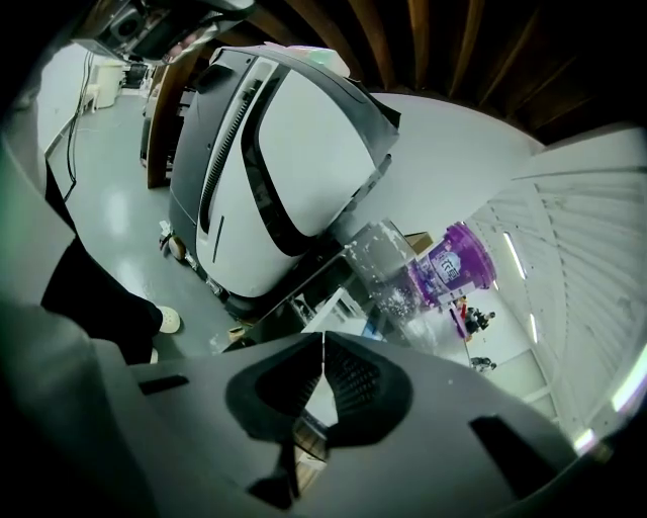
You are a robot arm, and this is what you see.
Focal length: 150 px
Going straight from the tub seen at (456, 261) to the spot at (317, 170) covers 35 centimetres.
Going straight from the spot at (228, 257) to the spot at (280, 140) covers 41 centimetres.
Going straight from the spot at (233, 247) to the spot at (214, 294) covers 47 centimetres.
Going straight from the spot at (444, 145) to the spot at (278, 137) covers 149 centimetres.
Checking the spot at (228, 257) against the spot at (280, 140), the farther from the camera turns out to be the spot at (228, 257).
